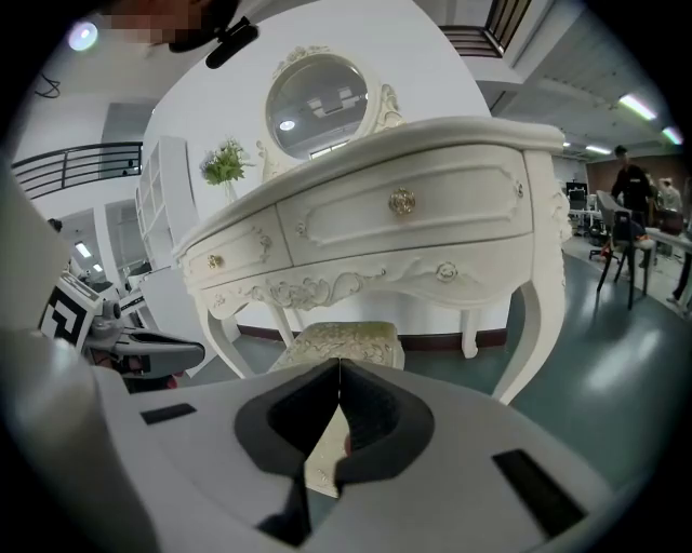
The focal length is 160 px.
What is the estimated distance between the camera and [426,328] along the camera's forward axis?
698 mm

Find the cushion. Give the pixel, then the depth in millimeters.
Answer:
[347, 344], 323 millimeters

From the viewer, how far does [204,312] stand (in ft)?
1.480

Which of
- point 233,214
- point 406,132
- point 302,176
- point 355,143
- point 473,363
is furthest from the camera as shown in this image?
point 473,363

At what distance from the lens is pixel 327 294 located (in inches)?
10.82

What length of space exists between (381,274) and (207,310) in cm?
56.2

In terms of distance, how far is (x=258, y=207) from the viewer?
0.847 feet

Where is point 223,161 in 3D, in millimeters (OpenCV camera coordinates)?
(-455, -444, 454)

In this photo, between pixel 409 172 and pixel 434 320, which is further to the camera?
pixel 434 320

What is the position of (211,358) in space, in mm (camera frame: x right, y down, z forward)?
(-1106, 666, 1065)

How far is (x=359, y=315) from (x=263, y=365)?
29.74 inches

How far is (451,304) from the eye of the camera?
20.1cm

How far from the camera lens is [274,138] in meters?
0.548

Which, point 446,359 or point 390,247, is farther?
point 446,359

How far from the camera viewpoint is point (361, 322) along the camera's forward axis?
1.307 feet

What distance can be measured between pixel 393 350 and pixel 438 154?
12.90 inches

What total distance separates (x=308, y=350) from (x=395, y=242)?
0.276m

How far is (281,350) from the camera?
1048 mm
